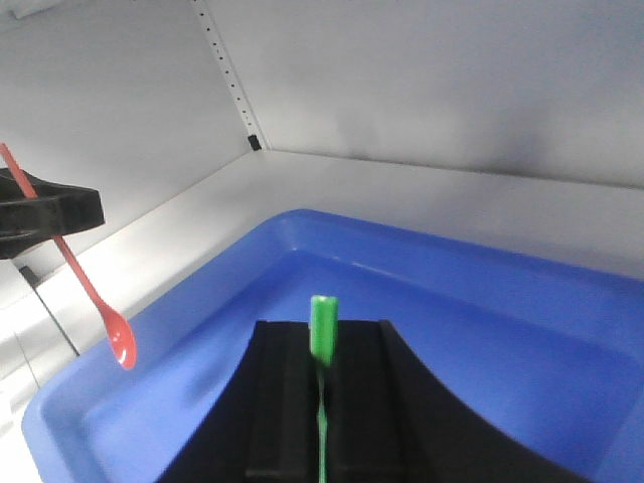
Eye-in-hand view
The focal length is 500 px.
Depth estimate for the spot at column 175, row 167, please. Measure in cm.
68.2
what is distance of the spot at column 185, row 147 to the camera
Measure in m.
0.685
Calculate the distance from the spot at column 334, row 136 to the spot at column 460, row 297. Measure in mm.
342
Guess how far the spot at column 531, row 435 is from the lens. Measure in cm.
22.9
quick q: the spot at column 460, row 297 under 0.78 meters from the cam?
yes
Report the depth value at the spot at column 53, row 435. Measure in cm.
30.2
